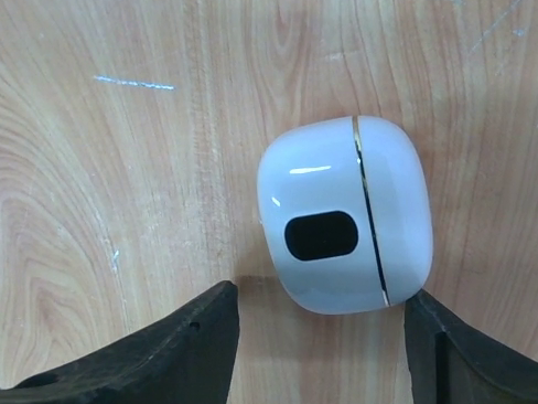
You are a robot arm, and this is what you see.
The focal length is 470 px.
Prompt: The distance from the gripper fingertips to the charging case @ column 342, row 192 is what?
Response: Distance is 4.4 cm.

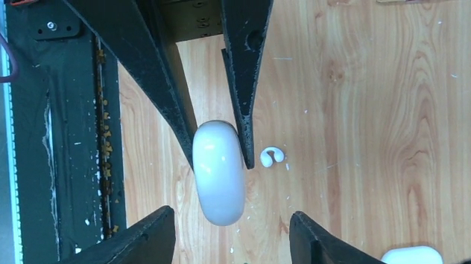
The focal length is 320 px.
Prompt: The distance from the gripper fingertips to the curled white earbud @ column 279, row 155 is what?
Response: Distance is 24.7 cm.

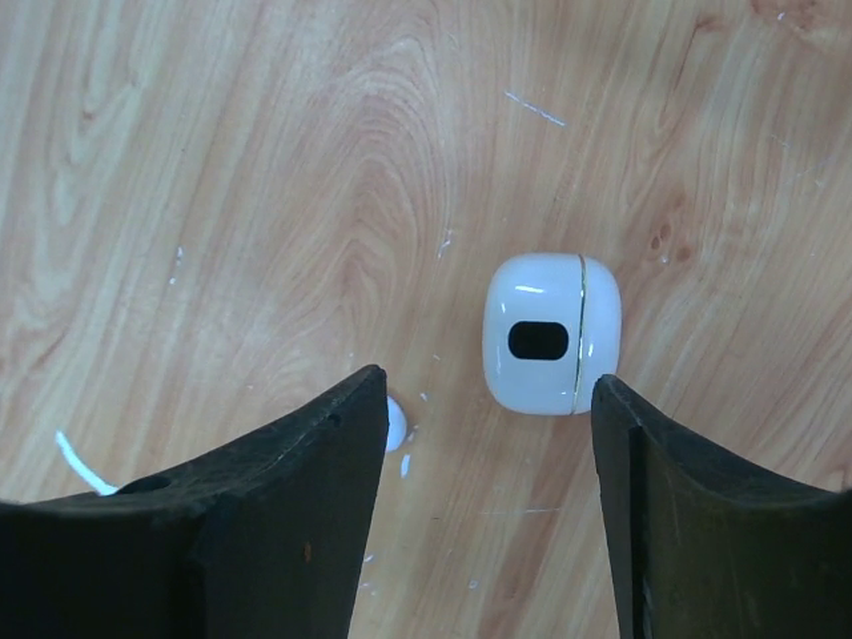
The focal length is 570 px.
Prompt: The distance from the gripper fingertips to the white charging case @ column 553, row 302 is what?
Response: Distance is 4.1 cm.

